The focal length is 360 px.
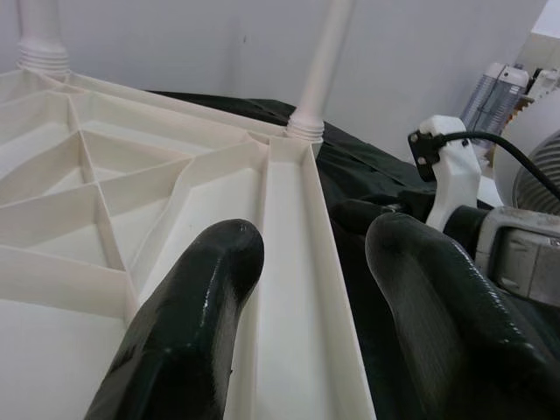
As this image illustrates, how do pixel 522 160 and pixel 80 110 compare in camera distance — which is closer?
pixel 522 160

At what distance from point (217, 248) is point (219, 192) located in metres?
0.22

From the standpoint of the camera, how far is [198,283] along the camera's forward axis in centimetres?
6.7

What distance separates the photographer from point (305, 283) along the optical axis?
22.0cm

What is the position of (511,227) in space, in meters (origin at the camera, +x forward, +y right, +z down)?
(0.224, 0.143, 0.012)

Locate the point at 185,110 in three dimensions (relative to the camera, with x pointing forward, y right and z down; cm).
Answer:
(35.5, -9.7, -9.8)

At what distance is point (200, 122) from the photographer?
349mm

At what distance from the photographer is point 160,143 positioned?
0.33m

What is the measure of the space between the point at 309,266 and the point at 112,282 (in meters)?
0.12

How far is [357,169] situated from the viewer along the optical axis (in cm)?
49.0

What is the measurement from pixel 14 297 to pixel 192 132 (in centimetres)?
22.3

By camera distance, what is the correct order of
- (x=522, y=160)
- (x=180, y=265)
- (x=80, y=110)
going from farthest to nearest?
(x=80, y=110), (x=522, y=160), (x=180, y=265)

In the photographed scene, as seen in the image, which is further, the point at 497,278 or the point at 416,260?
the point at 497,278

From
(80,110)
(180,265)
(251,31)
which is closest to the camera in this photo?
(180,265)

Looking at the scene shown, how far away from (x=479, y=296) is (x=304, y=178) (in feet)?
0.94

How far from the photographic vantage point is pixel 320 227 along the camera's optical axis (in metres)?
0.26

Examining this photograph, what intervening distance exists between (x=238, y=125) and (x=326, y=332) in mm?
248

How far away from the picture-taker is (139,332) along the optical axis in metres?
0.06

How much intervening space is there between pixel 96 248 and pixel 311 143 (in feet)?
0.79

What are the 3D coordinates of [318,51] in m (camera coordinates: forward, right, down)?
(0.366, 0.036, -0.163)

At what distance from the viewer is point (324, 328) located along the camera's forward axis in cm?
18.8

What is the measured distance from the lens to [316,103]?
1.214ft

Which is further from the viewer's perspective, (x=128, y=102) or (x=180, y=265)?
(x=128, y=102)
